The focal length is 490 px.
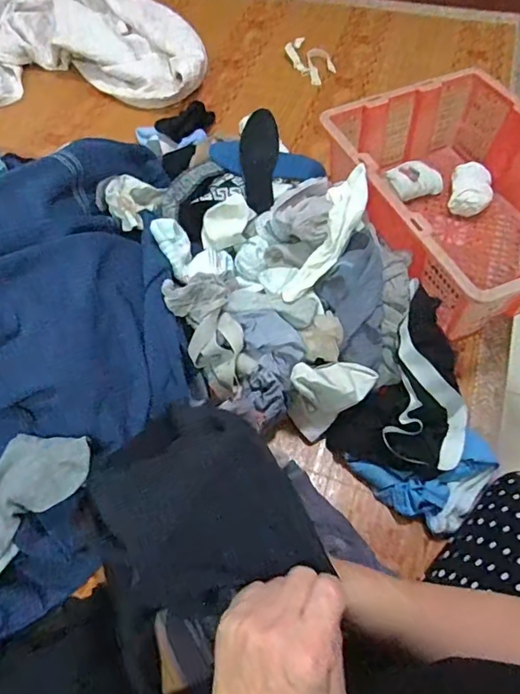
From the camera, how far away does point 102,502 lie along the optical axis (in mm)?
619

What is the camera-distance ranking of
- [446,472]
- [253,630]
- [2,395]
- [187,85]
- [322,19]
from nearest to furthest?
[253,630]
[2,395]
[446,472]
[187,85]
[322,19]

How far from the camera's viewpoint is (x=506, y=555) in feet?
1.923

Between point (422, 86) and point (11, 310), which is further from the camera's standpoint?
point (422, 86)

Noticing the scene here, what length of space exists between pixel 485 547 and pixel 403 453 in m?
0.137

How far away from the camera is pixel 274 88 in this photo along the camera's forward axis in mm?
1153

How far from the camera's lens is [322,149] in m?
1.042

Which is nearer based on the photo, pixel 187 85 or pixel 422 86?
pixel 422 86

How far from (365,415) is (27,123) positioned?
3.322 feet

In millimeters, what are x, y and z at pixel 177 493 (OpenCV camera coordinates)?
(-107, 188, 642)

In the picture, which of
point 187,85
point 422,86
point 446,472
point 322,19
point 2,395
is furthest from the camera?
point 322,19

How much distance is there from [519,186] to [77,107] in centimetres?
98.1

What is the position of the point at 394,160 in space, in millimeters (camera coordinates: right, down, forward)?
(271, -378, 995)

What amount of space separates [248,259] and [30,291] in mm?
355

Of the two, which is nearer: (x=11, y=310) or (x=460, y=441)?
(x=11, y=310)

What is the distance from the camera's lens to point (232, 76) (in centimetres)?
117.3

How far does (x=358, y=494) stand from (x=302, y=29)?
1178 millimetres

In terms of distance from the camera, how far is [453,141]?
1.010 metres

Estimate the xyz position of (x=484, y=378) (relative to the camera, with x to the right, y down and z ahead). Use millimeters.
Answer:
(344, 48, 775)

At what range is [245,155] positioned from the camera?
0.921 meters

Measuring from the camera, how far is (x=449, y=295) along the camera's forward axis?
75.5 cm

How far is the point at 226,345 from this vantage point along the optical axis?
2.221 ft

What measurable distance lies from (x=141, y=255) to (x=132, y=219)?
8.2 centimetres
